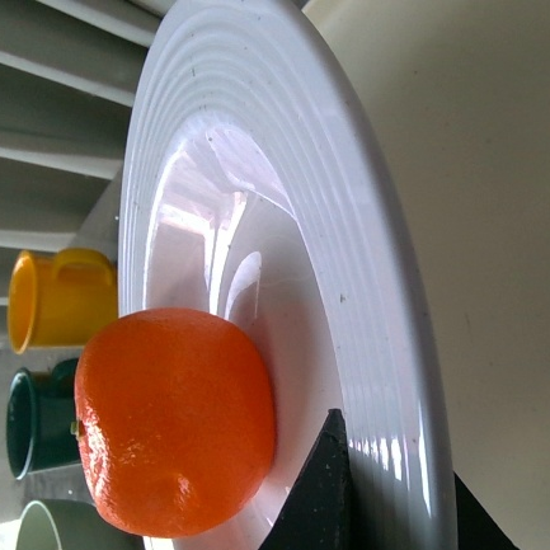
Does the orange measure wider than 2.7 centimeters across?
Yes.
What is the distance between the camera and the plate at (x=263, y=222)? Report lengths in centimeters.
I'd estimate 15.5 centimeters.
